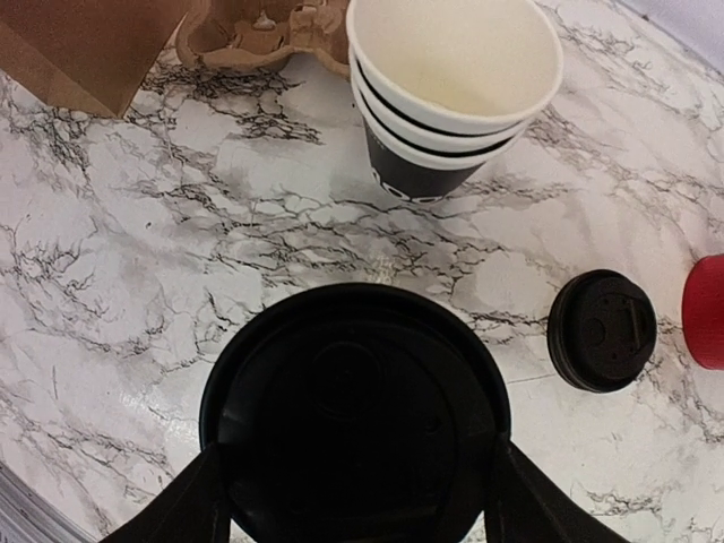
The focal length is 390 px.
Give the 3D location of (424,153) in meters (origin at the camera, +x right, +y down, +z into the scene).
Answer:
(0.030, -0.048, 0.157)

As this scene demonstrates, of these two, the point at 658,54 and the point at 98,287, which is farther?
the point at 658,54

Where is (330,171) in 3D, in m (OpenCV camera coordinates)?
(-0.015, -0.068, 0.271)

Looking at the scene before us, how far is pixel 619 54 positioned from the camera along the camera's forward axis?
0.288 m

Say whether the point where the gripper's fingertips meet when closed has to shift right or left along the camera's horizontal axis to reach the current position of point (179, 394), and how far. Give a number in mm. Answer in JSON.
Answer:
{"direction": "left", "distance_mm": 125}

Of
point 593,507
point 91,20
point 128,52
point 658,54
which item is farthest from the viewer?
point 658,54

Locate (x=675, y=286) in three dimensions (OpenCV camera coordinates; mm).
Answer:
(278, 16, 256)

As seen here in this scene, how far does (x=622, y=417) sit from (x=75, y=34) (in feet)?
1.656

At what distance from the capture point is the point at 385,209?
26.7 centimetres

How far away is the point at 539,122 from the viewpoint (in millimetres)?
276

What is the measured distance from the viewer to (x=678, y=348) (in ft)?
0.815

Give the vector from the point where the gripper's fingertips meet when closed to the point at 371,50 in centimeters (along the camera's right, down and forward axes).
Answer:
(0.6, -13.5, 4.0)

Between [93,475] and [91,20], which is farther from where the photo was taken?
[93,475]

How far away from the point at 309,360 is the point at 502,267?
0.678 feet

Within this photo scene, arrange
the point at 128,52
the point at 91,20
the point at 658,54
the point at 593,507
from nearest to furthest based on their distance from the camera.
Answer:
the point at 91,20, the point at 593,507, the point at 128,52, the point at 658,54

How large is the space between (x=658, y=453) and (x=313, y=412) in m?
0.333

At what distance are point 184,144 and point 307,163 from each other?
0.101 metres

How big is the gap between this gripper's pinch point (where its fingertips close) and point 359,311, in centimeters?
4.1

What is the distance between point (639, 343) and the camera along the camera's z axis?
0.221 meters

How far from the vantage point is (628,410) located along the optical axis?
243 mm

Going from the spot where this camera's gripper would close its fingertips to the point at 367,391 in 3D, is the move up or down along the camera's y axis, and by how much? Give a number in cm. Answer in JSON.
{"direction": "up", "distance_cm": 2.3}

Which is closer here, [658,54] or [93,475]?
[93,475]

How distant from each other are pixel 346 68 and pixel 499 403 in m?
0.225

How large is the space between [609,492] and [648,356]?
12.1 cm

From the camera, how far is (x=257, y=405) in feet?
0.291

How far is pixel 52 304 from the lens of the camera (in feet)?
0.854

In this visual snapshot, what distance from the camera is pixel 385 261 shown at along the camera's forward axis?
261 mm
